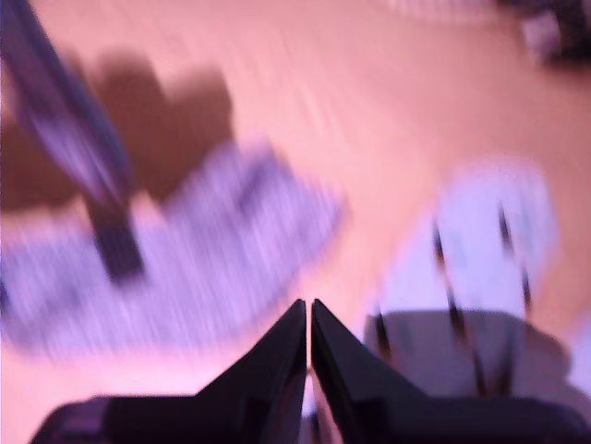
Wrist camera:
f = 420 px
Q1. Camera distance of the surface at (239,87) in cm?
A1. 30.9

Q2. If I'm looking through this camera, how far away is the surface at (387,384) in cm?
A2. 8.2

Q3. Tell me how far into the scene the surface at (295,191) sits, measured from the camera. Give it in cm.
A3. 27.5

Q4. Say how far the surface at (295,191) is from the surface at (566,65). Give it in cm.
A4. 22.2

